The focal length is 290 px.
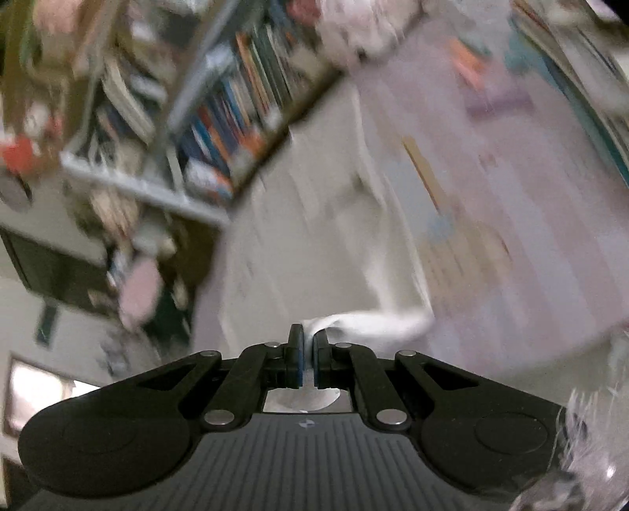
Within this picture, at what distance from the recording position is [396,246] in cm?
28.5

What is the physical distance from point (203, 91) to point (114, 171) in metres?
0.395

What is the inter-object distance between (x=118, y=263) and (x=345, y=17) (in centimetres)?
134.2

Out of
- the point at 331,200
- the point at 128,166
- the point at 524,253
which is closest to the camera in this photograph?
the point at 524,253

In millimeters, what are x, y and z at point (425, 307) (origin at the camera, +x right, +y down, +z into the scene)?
(102, 39, 231)

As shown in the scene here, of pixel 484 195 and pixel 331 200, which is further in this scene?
pixel 331 200

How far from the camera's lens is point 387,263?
0.286m

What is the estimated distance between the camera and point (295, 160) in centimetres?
57.4

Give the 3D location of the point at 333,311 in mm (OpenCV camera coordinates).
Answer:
(34, 58, 338)

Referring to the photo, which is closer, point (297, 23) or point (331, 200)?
point (331, 200)

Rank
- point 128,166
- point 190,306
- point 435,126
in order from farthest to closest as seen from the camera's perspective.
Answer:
point 190,306 → point 128,166 → point 435,126

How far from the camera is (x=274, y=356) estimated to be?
9.4 cm

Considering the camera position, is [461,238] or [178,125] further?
[178,125]

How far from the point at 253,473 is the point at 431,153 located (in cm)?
31.8

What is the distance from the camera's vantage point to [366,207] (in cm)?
34.3

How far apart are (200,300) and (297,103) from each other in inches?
26.82

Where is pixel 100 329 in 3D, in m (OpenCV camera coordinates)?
(-1.816, 0.603, 2.115)

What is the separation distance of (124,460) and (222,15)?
2.512 ft

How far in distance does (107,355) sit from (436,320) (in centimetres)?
271.7

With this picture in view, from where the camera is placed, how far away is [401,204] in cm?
29.8

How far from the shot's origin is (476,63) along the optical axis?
23.2cm

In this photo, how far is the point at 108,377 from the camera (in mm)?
1996

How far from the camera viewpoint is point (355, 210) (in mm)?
358
